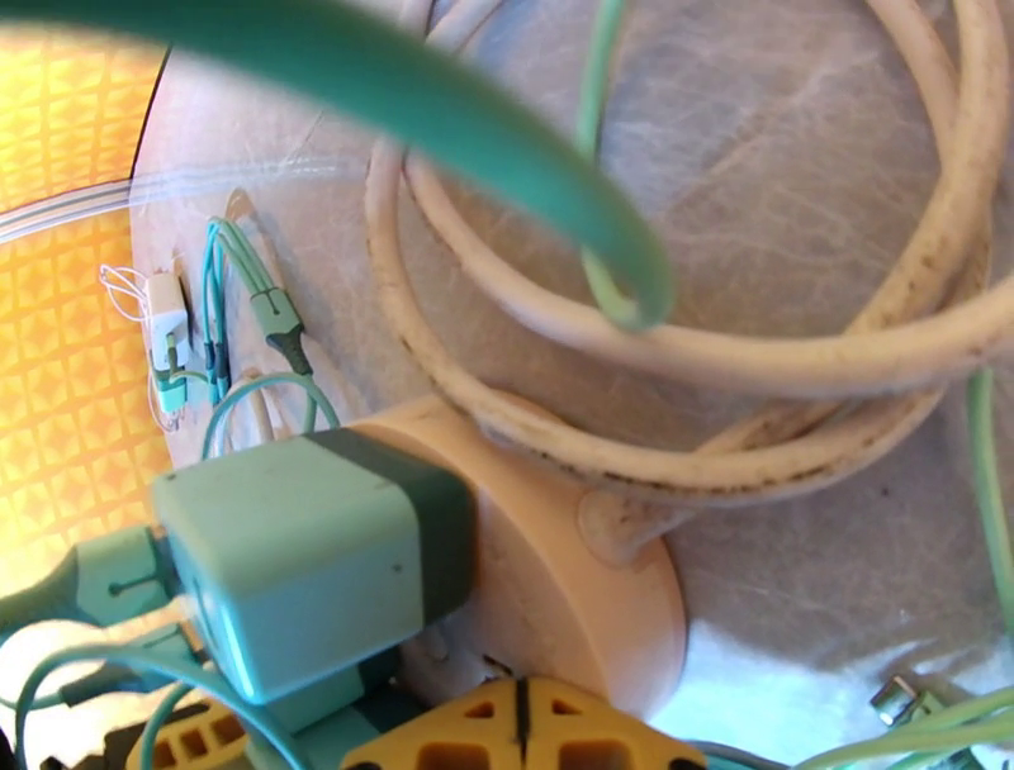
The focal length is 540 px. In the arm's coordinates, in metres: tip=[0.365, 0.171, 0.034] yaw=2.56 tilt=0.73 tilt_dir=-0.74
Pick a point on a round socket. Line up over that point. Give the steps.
Round socket: pixel (569, 569)
Where the gripper would land: (622, 605)
Offset right in the picture ≈ 0.004 m
Offset up in the picture ≈ 0.027 m
Picture right, in the arm's axes = (cos(yaw), sin(yaw)) = (cos(2.56), sin(2.56)) = (-0.836, 0.549)
Picture up, in the arm's axes = (-sin(yaw), cos(yaw)) = (-0.549, -0.836)
Move = offset right × picture right + offset up × picture up = 0.004 × (-0.836, 0.549) + 0.027 × (-0.549, -0.836) = (-0.018, -0.020) m
Goal = tip + move = (0.365, 0.171) + (-0.018, -0.020) = (0.347, 0.151) m
Length of the move = √((-0.018)² + (-0.020)²) = 0.027 m
Already lined up (within 0.02 m)? 0.027 ≥ 0.02, so no
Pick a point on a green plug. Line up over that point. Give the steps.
Green plug: pixel (293, 556)
Where the gripper would land: (622, 605)
Offset right in the picture ≈ -0.014 m
Offset up in the picture ≈ 0.038 m
Picture right, in the arm's axes = (cos(yaw), sin(yaw)) = (cos(2.56), sin(2.56)) = (-0.836, 0.549)
Picture up, in the arm's axes = (-sin(yaw), cos(yaw)) = (-0.549, -0.836)
Move = offset right × picture right + offset up × picture up = -0.014 × (-0.836, 0.549) + 0.038 × (-0.549, -0.836) = (-0.009, -0.039) m
Goal = tip + move = (0.365, 0.171) + (-0.009, -0.039) = (0.356, 0.132) m
Length of the move = √((-0.009)² + (-0.039)²) = 0.040 m
Already lined up (within 0.02 m)? 0.040 ≥ 0.02, so no
